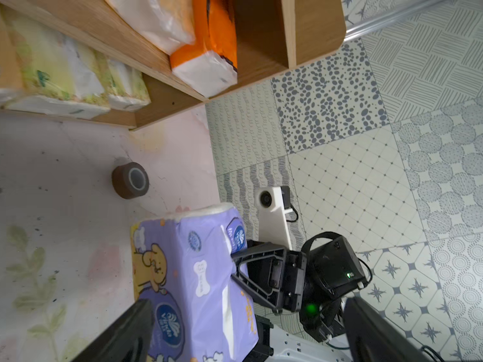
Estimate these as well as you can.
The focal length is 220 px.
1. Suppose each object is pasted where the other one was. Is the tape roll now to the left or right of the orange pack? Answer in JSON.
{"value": "right"}
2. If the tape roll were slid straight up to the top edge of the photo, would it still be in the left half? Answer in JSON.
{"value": "yes"}
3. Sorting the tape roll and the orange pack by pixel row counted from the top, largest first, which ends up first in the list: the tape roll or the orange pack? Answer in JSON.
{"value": "the tape roll"}
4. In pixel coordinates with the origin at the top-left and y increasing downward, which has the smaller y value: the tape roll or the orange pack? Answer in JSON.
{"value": "the orange pack"}
